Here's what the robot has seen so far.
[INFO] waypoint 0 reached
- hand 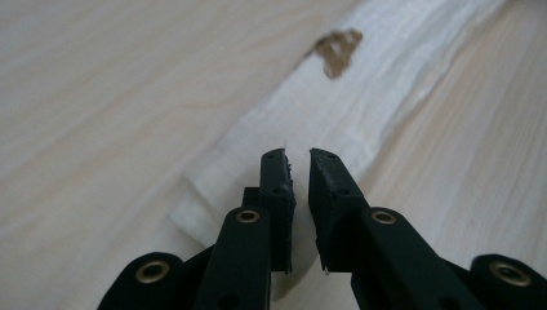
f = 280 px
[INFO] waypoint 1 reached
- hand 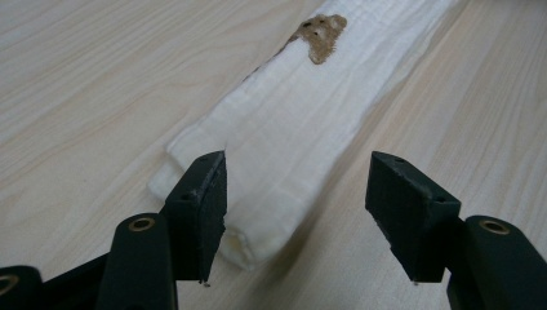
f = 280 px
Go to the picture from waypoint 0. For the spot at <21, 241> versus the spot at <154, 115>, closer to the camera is the spot at <21, 241>.
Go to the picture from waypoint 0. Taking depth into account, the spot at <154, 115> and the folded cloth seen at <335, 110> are 10.4 centimetres apart.
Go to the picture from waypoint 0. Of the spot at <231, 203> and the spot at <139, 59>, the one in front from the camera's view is the spot at <231, 203>.
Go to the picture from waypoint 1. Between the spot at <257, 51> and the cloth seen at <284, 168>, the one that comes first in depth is the cloth seen at <284, 168>.
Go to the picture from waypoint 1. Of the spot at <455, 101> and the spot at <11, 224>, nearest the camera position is the spot at <11, 224>.
